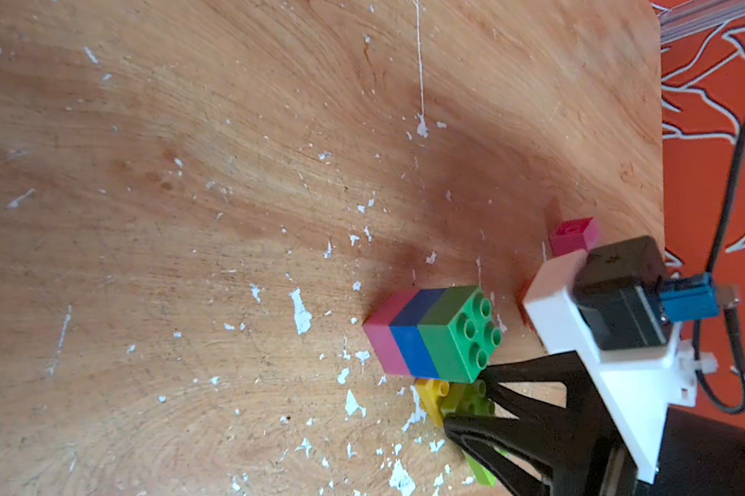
**Please check if the green brick seen at x=462, y=337's width goes beyond 2 inches. Yes or no?**
no

**Calculate the distance from the green brick seen at x=462, y=337 to the small pink brick seen at x=377, y=325.**
1.9 inches

